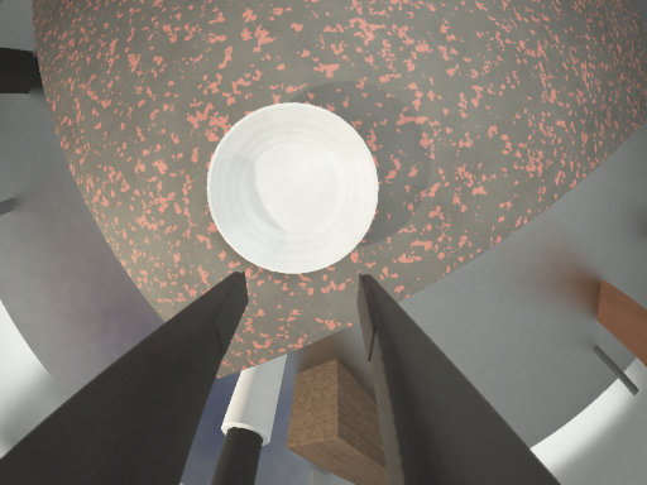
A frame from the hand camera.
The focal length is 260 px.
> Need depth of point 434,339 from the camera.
About 122.2 cm.
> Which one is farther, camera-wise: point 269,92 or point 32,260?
Point 32,260.
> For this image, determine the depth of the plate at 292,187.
About 23.3 cm.
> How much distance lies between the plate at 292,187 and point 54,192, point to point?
About 187.0 cm.
